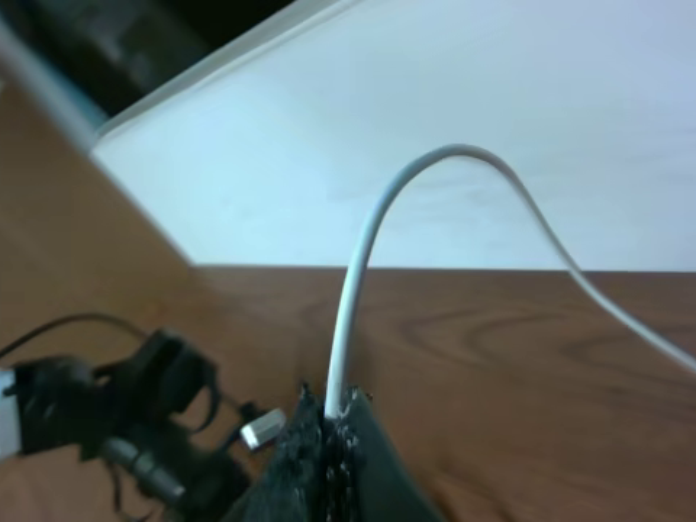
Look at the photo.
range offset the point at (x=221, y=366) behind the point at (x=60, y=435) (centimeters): 41.1
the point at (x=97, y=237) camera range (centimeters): 101.3
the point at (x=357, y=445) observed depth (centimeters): 7.4
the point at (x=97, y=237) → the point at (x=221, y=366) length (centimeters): 47.8
